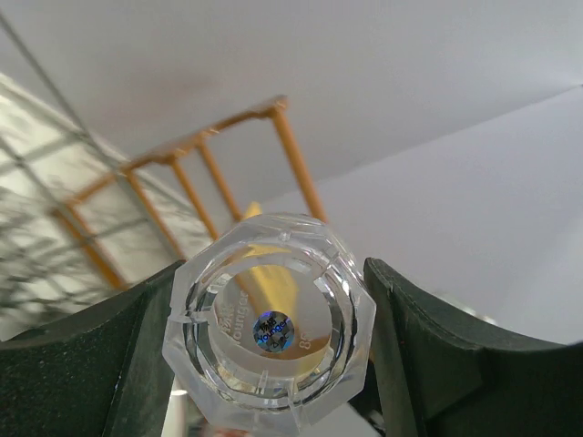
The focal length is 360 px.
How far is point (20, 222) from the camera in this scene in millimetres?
389

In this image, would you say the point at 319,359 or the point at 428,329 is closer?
the point at 428,329

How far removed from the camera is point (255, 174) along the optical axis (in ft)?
2.652

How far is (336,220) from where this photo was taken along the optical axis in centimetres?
87.2

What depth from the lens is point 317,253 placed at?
118 millimetres

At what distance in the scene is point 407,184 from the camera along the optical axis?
84.5 centimetres

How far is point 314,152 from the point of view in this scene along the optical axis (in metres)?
0.788

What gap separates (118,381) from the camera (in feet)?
0.275

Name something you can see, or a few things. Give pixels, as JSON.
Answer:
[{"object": "clear glass", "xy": [269, 319]}]

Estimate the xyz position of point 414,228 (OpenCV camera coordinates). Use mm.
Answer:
(272, 11, 807)

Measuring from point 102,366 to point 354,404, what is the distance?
1.129ft

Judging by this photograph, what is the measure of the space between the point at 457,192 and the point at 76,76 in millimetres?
750

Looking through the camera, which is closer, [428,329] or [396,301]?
[428,329]

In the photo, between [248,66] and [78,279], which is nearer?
[78,279]

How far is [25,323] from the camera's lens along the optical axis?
1.148 ft

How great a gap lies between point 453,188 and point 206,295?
0.801 m

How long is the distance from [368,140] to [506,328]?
1.559ft

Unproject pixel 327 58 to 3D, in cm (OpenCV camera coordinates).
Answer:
(5.1, -26.0, 56.1)
